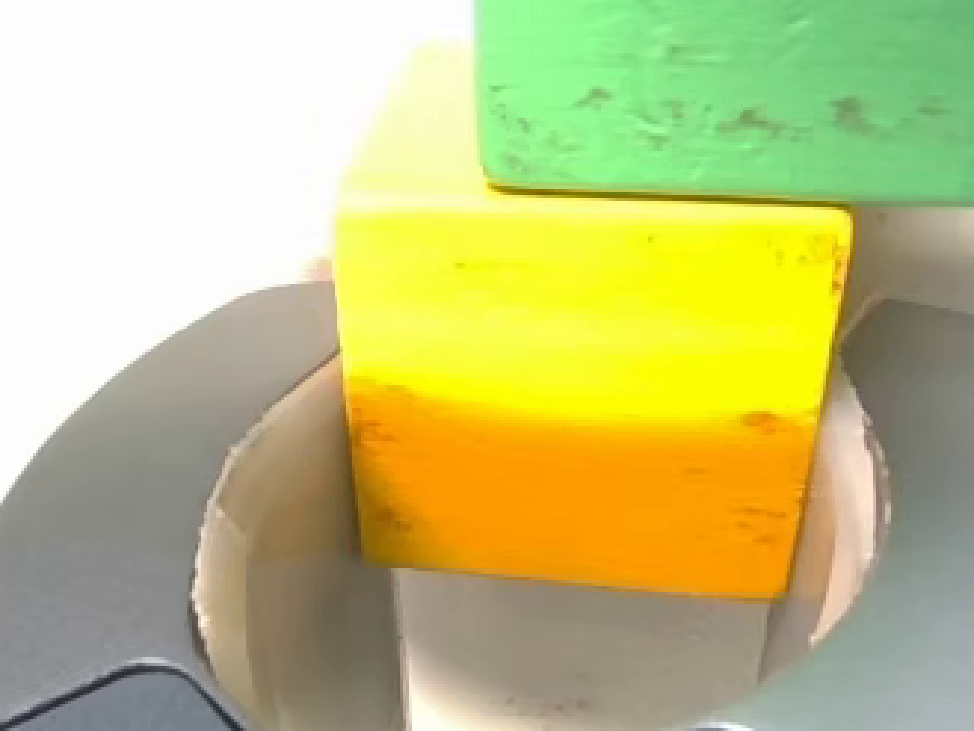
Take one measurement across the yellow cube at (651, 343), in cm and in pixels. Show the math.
Physical size ~ 3.9 cm
Edges: (335, 292), (829, 372)
Size in the image = sqrt((829 - 335)**2 + (372 - 292)**2) = 500 px
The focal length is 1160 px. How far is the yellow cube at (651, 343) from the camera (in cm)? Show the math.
Depth = focal length * physical size / size in the image = 1160 * 3.9 / 500 = 9.0 cm
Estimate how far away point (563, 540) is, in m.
0.103
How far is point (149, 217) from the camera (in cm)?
14.5
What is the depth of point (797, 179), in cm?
8.3
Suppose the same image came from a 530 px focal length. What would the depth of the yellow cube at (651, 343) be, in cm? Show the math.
Depth = focal length * physical size / size in the image = 530 * 3.9 / 500 = 4.1 cm
